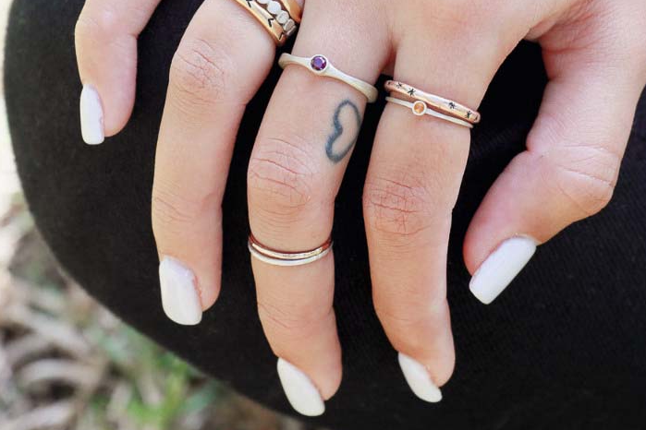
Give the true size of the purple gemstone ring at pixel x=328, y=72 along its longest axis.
roughly 0.020 m

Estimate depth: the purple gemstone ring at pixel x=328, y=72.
roughly 0.306 m

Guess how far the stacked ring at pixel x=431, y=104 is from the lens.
roughly 0.305 m

